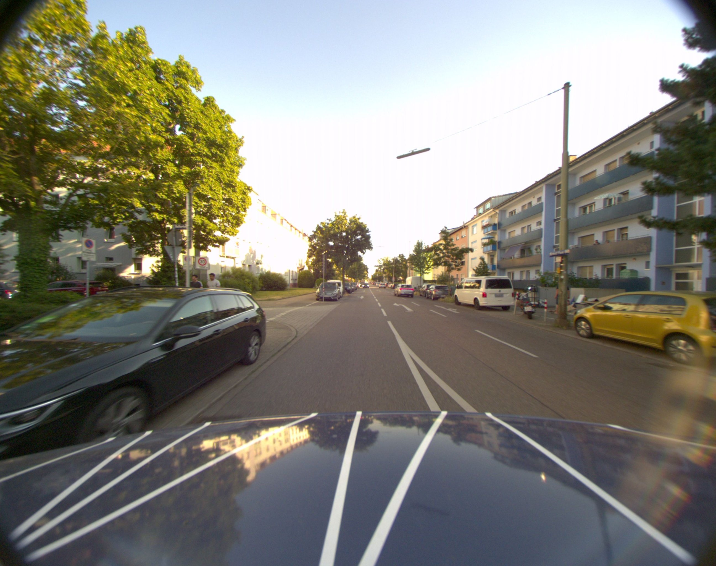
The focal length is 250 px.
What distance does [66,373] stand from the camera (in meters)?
2.16

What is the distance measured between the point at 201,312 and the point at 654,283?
81.1 ft

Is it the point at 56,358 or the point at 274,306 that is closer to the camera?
the point at 56,358

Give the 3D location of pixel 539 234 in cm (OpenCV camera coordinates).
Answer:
(1931, -548, 2693)

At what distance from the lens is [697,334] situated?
4.93 meters

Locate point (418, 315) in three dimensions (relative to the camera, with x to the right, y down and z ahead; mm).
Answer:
(2949, 1485, 12447)

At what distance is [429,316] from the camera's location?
40.8 ft

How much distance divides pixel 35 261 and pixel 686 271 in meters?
32.6

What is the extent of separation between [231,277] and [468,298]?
20.9 m

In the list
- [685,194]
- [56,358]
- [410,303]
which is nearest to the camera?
[56,358]

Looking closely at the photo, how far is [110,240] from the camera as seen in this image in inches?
878

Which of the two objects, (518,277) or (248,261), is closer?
(248,261)

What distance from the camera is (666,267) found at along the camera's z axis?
16.1m

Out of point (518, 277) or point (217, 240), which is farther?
point (518, 277)

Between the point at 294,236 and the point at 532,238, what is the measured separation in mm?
38912

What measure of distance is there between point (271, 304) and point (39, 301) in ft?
32.8

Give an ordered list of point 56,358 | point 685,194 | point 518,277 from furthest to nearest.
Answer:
point 518,277 > point 685,194 > point 56,358

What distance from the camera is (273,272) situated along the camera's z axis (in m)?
33.4

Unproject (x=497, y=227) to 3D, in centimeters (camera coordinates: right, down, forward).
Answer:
(1962, -834, 3577)

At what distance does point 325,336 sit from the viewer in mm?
7815

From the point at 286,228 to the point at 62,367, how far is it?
4377 cm

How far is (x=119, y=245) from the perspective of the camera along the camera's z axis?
22035mm

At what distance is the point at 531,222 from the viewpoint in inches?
1181
